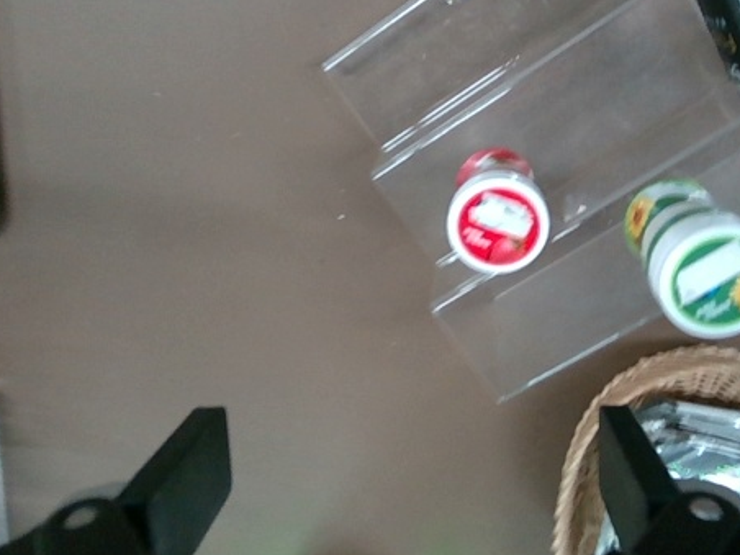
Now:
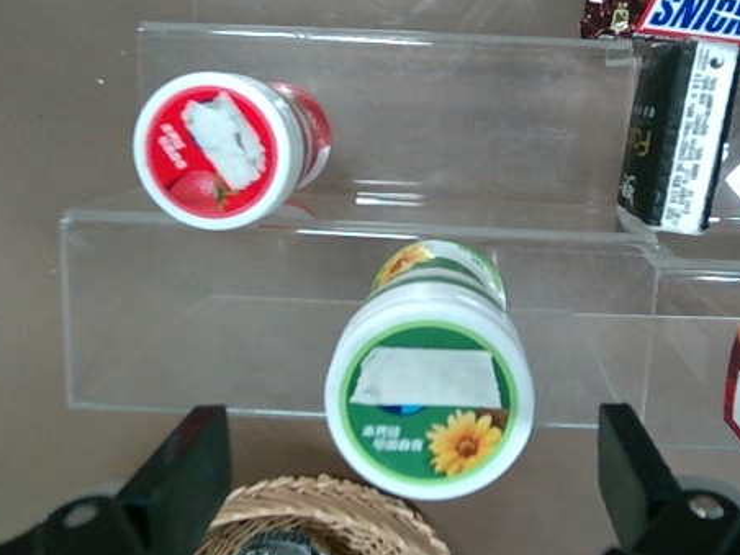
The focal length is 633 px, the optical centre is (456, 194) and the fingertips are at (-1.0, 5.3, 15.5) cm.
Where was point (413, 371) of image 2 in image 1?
[703, 272]
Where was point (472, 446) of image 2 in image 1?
out of view
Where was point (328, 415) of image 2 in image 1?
[674, 317]
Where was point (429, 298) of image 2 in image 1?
[686, 234]
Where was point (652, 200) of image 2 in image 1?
out of view
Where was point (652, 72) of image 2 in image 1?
out of view
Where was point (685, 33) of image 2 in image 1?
out of view
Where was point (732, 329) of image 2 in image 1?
out of view
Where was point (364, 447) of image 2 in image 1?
[701, 321]
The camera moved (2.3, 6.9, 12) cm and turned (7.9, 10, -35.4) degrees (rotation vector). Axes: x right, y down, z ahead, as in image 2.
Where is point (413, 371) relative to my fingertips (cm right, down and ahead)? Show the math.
Same point in image 1: (703, 272)
Lens distortion: small
Without the rotation = (703, 272) rotated by (-7.9, -10, 35.4) degrees = (481, 450)
Parallax in y = 450 - 371 = 79 px
Pixels from centre = 450 - 194 = 256 px
Depth = (focal length × move down - pixels from centre × move ahead) / parallax = (633 × 6.9 - 256 × 12) / 79 = (4367.7 - 3072) / 79 = 1295.7 / 79 = 16.4 cm
Right of the camera = (x - centre x) × depth / focal length = (413 - 456) × 16.4 / 633 = -1.1 cm
Down from the camera = (y - centre y) × depth / focal length = (371 - 194) × 16.4 / 633 = 4.6 cm
From the fingertips = (right, down, depth) - fingertips = (-1.1, 4.6, 16.4) - (-1.0, 5.3, 15.5) = (-0.1, -0.7, 0.9) cm
Between the fingers? maybe
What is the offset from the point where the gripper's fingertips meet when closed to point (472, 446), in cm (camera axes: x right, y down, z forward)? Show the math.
Same point in image 1: out of view, so can't triangulate
Estimated depth ≈ 16.5 cm
Right of the camera = (x - centre x) × depth / focal length = (472 - 456) × 16.5 / 633 = 0.4 cm
Down from the camera = (y - centre y) × depth / focal length = (446 - 194) × 16.5 / 633 = 6.6 cm
From the fingertips = (right, down, depth) - fingertips = (0.4, 6.6, 16.5) - (-1.0, 5.3, 15.5) = (1.4, 1.3, 1.0) cm
Between the fingers? maybe
